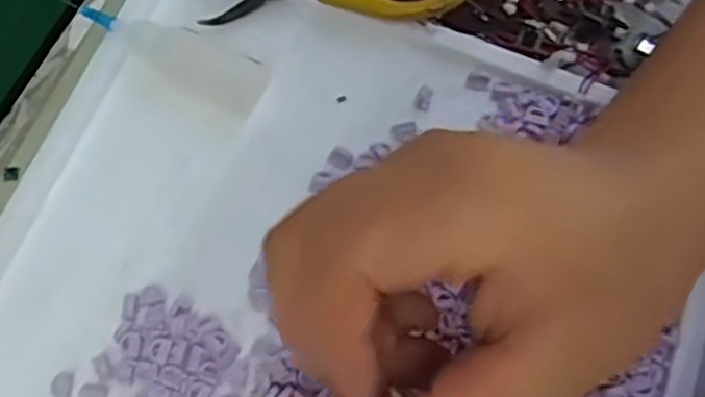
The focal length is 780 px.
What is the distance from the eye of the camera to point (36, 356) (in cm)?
30.5

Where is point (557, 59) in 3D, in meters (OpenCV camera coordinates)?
(0.089, -0.062, 0.352)

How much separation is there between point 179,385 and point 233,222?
6.8 centimetres

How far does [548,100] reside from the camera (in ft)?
1.146

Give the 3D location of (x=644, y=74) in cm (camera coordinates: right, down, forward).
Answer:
(10.1, -4.4, 28.3)

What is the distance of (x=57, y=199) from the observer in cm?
31.8

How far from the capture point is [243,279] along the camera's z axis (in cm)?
32.3

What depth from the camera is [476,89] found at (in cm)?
35.3

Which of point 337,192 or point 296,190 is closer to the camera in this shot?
point 337,192

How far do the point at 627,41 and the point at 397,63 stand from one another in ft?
0.368

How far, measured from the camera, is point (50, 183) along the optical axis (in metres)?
0.320

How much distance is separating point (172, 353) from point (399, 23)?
0.174 metres

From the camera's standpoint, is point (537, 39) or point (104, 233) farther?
point (537, 39)

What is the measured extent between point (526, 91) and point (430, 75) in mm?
42

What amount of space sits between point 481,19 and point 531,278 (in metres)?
0.205

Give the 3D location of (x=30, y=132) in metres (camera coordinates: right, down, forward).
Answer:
(-0.152, -0.031, 0.352)

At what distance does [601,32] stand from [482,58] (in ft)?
0.210

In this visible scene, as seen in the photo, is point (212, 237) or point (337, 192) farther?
point (212, 237)

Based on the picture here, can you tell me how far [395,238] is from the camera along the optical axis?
173mm

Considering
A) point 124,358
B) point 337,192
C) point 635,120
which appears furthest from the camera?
point 124,358

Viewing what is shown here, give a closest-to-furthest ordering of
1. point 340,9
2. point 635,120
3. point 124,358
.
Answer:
1. point 635,120
2. point 124,358
3. point 340,9

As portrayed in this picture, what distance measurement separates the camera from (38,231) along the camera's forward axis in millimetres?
315

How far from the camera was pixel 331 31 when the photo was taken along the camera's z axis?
0.353 meters
